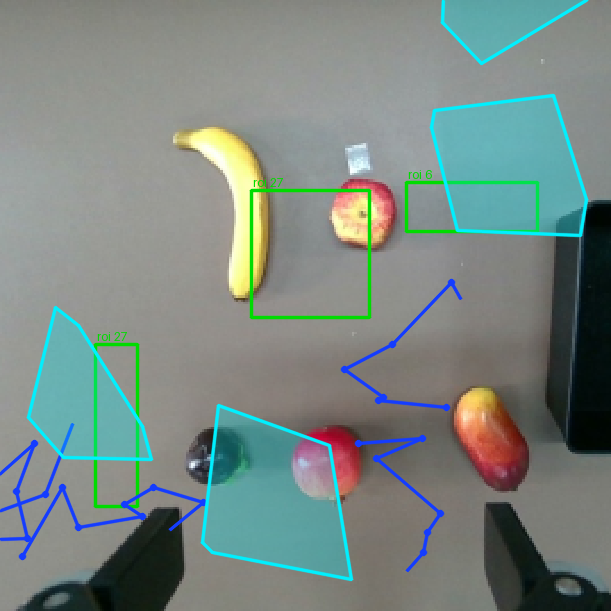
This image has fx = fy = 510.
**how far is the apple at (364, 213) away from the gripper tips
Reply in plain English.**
Roughly 38.7cm.

